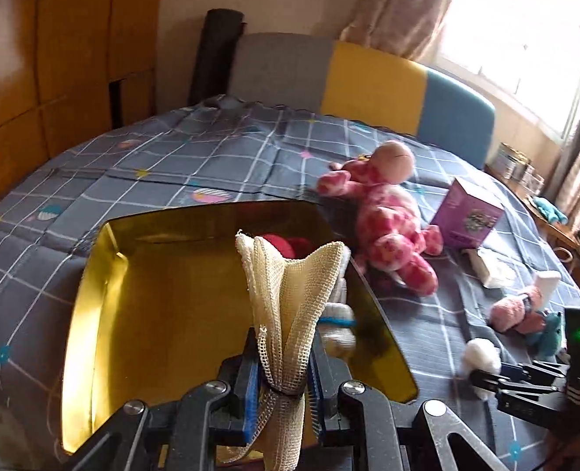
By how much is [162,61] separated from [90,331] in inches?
56.37

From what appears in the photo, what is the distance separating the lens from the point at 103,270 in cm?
25.9

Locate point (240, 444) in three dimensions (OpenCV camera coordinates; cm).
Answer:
(-1.3, 5.7, 5.7)

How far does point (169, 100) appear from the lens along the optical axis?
1.21 meters

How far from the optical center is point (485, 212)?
38.2 cm

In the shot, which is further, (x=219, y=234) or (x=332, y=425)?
(x=219, y=234)

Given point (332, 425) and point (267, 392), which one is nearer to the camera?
point (332, 425)

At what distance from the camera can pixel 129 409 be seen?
55mm

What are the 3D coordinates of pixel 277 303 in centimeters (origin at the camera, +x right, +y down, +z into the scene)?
(-0.5, 2.9, 11.4)

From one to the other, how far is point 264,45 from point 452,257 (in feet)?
3.24

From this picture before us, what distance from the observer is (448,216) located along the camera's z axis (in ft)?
1.37

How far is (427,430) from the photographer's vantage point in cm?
5.1

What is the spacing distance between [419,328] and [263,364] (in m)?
0.26

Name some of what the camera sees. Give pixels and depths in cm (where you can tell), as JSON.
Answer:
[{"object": "blue cuff", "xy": [338, 322], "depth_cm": 22.6}, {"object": "gold-lined box", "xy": [108, 309], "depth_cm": 24.1}, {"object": "cream mesh cloth", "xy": [291, 291]}]

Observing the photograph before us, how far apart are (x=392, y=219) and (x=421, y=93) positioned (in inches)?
34.31

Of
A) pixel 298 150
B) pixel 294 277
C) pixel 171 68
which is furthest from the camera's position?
pixel 171 68

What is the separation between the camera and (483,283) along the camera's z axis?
1.254 ft

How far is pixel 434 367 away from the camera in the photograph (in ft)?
0.79
